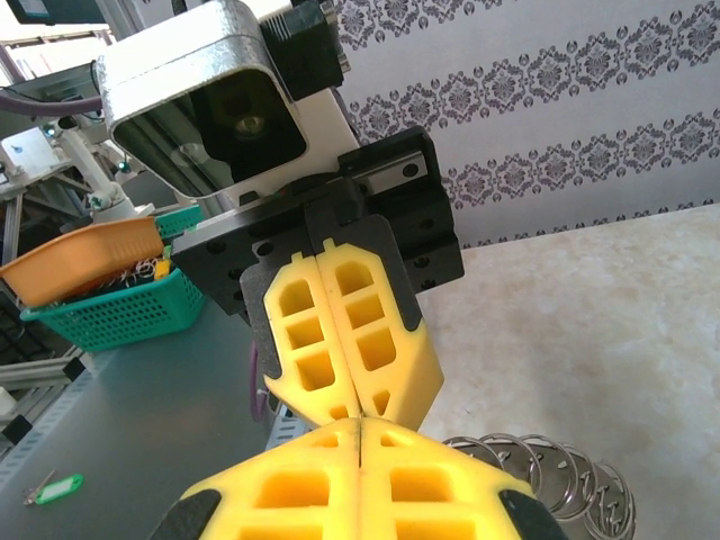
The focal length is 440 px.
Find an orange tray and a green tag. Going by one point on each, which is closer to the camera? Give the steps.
Orange tray: at (73, 261), depth ≈ 61.2 cm
Green tag: at (61, 488), depth ≈ 48.1 cm
Comparison: 48.1 < 61.2
Closer: green tag
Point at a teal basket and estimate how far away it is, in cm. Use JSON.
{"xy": [159, 308], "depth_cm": 66.0}
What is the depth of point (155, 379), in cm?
61.1
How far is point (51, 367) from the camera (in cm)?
69.2
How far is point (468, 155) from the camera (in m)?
0.66
